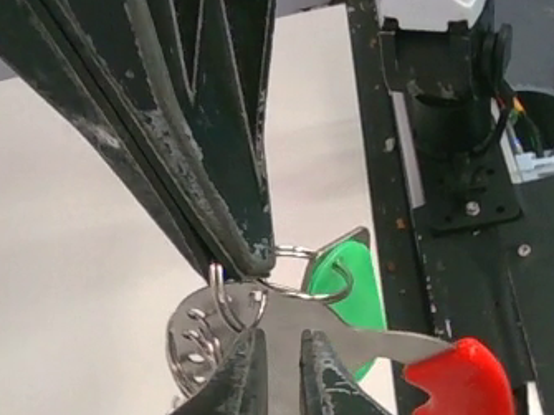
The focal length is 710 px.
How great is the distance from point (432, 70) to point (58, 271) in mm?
368

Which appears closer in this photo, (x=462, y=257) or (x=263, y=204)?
(x=263, y=204)

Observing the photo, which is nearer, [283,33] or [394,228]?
[394,228]

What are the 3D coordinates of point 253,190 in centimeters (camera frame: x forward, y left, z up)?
(14.3, 0.5, 0.3)

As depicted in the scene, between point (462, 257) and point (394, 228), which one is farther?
point (394, 228)

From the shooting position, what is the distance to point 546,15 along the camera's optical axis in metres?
0.697

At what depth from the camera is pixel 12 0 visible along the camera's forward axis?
0.366ft

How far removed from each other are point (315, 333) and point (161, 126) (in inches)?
1.99

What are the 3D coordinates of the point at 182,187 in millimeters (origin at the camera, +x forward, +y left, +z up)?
(130, 17, 3)

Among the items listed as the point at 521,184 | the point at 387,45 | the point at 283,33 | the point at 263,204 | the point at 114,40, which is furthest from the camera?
the point at 283,33

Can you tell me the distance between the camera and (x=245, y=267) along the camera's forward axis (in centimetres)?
14.0

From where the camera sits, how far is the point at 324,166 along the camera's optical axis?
64.5cm

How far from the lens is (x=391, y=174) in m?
0.620

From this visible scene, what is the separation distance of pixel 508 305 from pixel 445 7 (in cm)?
21.0

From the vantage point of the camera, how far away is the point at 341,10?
2.603 feet

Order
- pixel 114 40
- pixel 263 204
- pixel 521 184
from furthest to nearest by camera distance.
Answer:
pixel 521 184, pixel 263 204, pixel 114 40

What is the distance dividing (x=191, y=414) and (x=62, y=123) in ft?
2.397

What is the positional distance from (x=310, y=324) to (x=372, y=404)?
51mm

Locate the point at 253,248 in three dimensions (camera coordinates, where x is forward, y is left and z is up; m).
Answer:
(0.139, 0.004, -0.008)

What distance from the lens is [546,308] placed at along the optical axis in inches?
19.40

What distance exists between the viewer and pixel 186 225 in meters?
0.136

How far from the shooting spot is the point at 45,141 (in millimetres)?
769

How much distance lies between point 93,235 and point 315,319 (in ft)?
1.773
